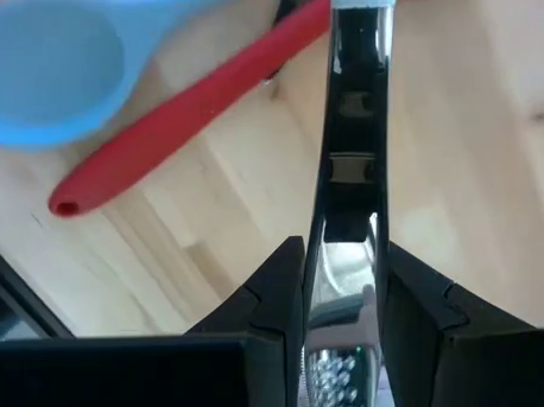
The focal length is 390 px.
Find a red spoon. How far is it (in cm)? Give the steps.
Pixel: (149, 140)
Edges: (183, 92), (207, 124)
Size in the image = sqrt((207 - 183)**2 + (124 - 92)**2) = 40 px
Real size ~ 1.6 cm
Distance from the camera = focal length * real size / size in the image = 390 * 1.6 / 40 = 15.6 cm
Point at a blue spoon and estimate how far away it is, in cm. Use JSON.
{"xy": [49, 57], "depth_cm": 15.8}
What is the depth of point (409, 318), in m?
0.077
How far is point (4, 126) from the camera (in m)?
0.166
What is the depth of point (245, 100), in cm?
17.4
